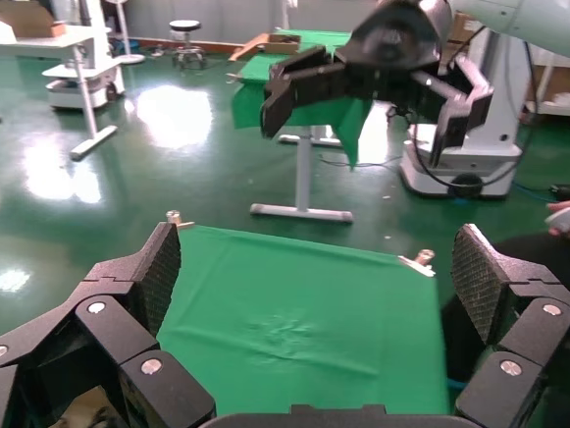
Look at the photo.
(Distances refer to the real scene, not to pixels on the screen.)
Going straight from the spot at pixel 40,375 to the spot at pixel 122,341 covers 0.8 inches.
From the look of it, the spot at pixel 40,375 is 3.8 inches from the camera.
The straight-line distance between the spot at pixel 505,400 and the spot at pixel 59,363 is 3.7 inches.
